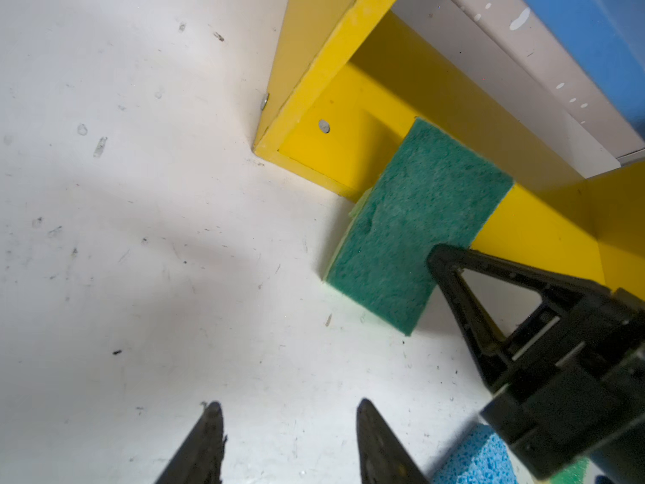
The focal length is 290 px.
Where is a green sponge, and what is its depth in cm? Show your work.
Position in the image: (439, 190)
Edges: (360, 303), (466, 148)
Apparent size = √((466 - 360)² + (303 - 148)²) = 188 px
Real size ≈ 11.3 cm
Depth = focal length × real size / apparent size = 290 × 11.3 / 188 = 17.4 cm
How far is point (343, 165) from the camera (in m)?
0.205
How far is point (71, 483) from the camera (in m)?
0.115
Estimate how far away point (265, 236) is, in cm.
17.8
